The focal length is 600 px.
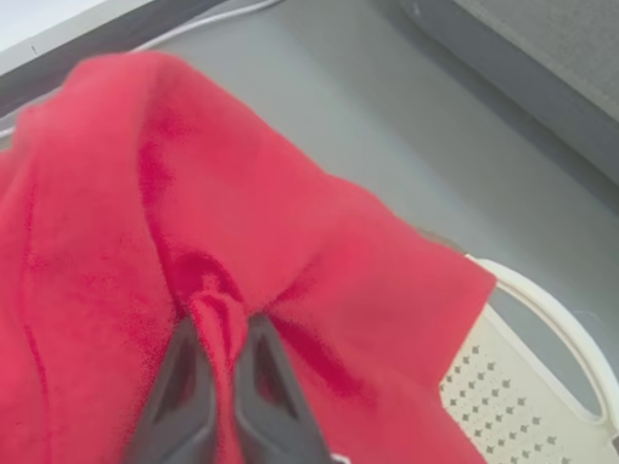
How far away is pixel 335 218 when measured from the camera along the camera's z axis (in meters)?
0.121

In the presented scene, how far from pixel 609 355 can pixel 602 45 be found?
22.6cm

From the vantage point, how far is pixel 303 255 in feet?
0.362

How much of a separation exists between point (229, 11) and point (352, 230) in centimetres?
61.2

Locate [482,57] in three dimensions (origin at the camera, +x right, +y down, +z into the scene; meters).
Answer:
(0.148, -0.150, 0.548)

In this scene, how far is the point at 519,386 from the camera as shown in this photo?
336mm

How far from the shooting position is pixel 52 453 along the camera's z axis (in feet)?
0.255

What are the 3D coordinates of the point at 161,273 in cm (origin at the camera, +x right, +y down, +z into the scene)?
(-2.4, 0.7, 9.4)

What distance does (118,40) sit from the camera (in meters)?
0.622

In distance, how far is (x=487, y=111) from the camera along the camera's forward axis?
612mm

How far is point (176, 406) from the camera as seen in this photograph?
0.079 meters

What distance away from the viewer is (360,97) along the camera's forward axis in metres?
0.616

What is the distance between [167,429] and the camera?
2.93 inches

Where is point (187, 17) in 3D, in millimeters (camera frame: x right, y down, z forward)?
(-133, -236, 665)
